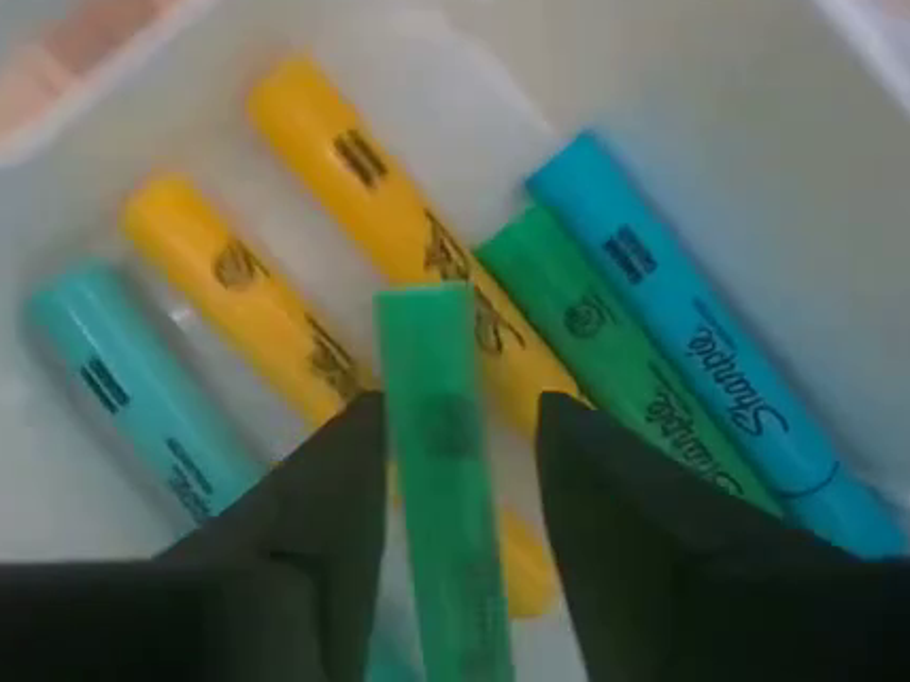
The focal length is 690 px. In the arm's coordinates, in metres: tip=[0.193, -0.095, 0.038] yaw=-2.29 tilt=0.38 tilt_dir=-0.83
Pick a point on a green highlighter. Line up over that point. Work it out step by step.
Green highlighter: at (434, 377)
Spot straight below the gripper: (456, 408)
Gap right in the picture ≈ -0.004 m
Gap up in the picture ≈ 0.006 m
Picture right, in the arm's axes = (cos(yaw), sin(yaw)) = (cos(-2.29), sin(-2.29)) = (-0.659, -0.752)
Picture up, in the arm's axes = (-sin(yaw), cos(yaw)) = (0.752, -0.659)
Move = gap right · picture right + gap up · picture up = -0.004 · (-0.659, -0.752) + 0.006 · (0.752, -0.659) = (0.007, -0.001) m
Target = tip + move = (0.193, -0.095) + (0.007, -0.001) = (0.200, -0.096) m
Length of the move = √(0.007² + (-0.001)²) = 0.007 m
Already lined up (within 0.02 m)? 0.007 < 0.02, so yes
